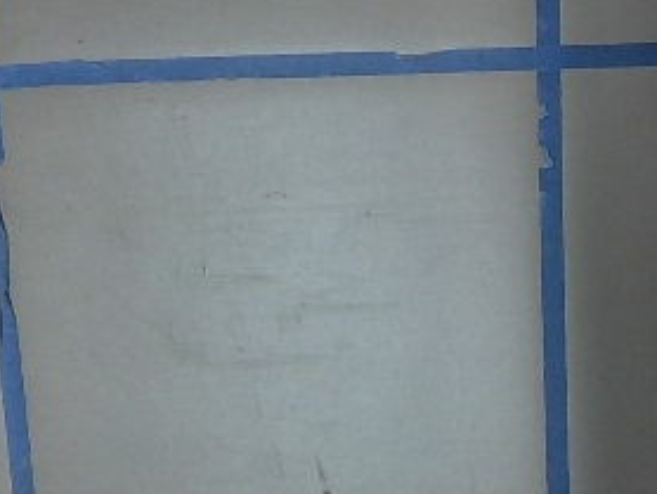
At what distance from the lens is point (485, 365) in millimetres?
486

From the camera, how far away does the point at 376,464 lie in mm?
505

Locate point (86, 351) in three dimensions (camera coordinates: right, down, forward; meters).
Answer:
(-0.107, 0.046, 0.517)

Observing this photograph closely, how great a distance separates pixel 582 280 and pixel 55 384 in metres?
0.24

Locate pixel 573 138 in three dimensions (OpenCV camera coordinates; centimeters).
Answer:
(10.4, -4.6, 45.8)

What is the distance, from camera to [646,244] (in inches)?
18.19

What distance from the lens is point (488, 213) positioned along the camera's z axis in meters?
0.47

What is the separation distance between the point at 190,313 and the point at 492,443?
14.7 centimetres

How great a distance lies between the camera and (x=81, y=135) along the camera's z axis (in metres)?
0.50

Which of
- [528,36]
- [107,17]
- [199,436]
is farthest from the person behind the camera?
[199,436]

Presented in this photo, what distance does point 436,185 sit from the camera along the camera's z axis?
0.47 m

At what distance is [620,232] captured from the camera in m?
0.46

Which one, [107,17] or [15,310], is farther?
[15,310]

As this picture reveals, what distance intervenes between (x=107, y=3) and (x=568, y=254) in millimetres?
225

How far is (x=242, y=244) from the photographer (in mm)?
493

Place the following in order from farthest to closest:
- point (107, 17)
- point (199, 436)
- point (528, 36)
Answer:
point (199, 436) > point (107, 17) > point (528, 36)

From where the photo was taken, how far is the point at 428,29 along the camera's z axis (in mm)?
459

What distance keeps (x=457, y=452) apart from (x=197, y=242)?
0.490 feet

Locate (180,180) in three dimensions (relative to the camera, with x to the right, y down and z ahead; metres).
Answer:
(-0.064, -0.029, 0.492)

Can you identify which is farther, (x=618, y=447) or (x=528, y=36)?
(x=618, y=447)

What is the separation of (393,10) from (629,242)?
0.467 feet

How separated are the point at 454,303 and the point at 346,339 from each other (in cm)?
5.1

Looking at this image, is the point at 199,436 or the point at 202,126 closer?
the point at 202,126
